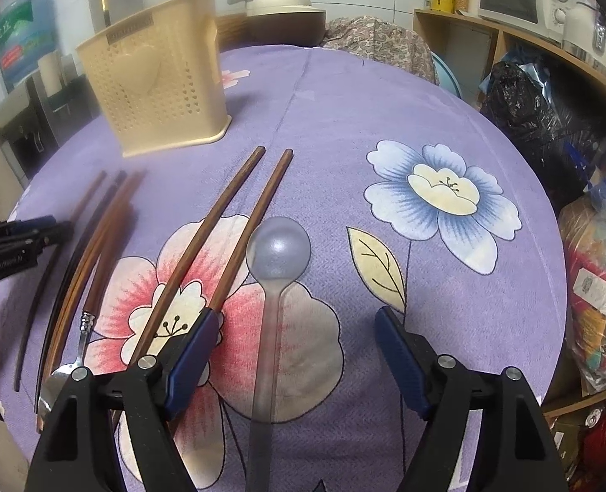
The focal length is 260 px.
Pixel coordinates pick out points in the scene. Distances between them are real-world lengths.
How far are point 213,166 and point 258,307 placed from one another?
0.138 metres

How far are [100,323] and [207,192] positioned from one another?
4.89 inches

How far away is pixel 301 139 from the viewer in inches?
8.84

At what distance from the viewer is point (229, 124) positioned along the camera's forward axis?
0.834ft

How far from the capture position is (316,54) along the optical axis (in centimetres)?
43.5

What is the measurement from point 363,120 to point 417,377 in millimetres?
251

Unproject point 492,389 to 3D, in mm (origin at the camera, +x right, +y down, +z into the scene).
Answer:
(63, 48, 58)

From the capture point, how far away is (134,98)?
18.0 cm

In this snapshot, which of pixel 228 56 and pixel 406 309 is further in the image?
pixel 228 56

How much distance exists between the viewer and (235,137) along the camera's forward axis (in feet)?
0.767

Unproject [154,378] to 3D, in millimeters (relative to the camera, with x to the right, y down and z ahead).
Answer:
(-47, 43, 64)

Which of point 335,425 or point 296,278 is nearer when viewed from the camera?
point 335,425

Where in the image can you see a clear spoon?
[273, 291]

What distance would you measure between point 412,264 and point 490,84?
682 mm

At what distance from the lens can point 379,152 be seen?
0.684 feet

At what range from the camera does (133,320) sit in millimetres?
122

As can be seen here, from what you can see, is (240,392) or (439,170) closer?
(240,392)

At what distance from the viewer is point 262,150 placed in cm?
20.9
